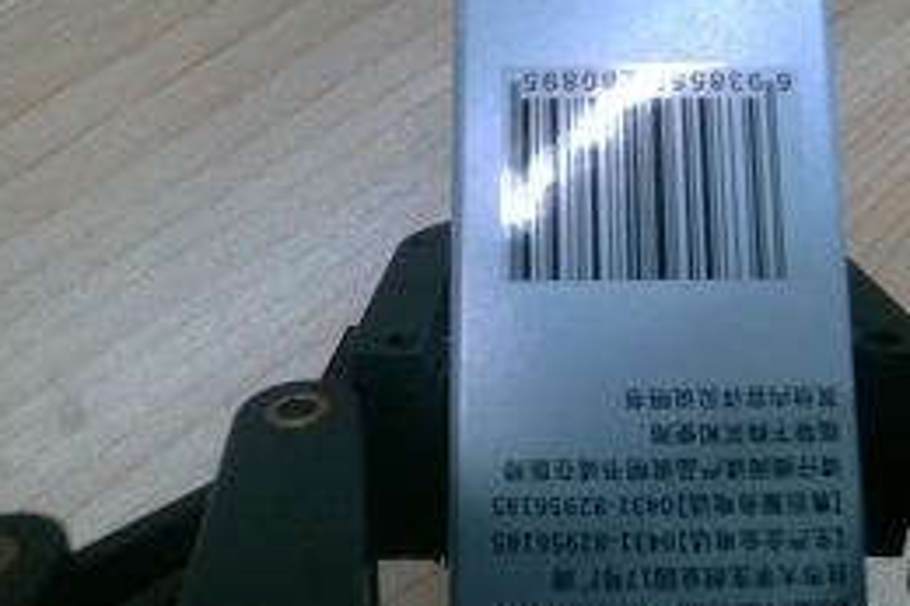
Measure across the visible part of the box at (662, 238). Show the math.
Physical size: about 3.6 cm
Endpoints: (456, 238), (841, 238)
Apparent size = 841 - 456 = 385 px
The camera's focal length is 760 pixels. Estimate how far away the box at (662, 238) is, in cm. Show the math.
Distance = focal length * physical size / apparent size = 760 * 3.6 / 385 = 7.1 cm
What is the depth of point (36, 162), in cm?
15.5
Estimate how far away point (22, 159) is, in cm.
15.5
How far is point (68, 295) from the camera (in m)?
0.151
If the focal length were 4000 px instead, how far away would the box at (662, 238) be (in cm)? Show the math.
Distance = focal length * physical size / apparent size = 4000 * 3.6 / 385 = 37.4 cm
